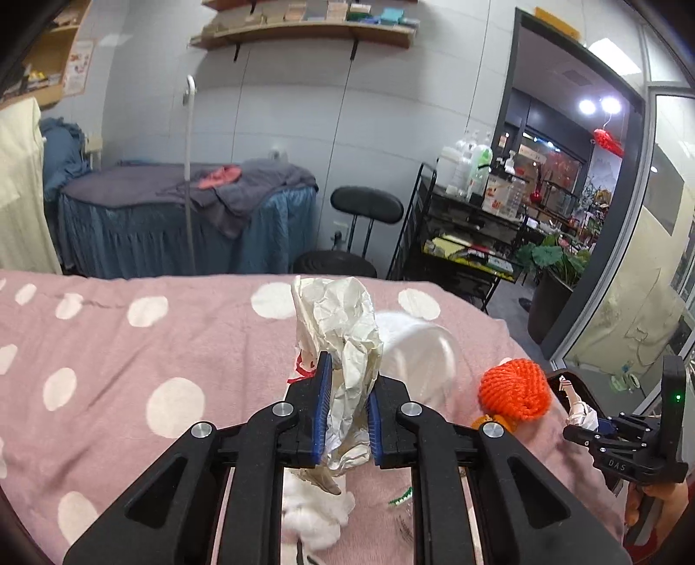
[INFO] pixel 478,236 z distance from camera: 31.5 inches
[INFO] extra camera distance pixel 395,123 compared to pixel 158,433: 34.5 inches
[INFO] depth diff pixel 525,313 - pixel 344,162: 41.3 inches
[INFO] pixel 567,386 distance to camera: 16.0 inches
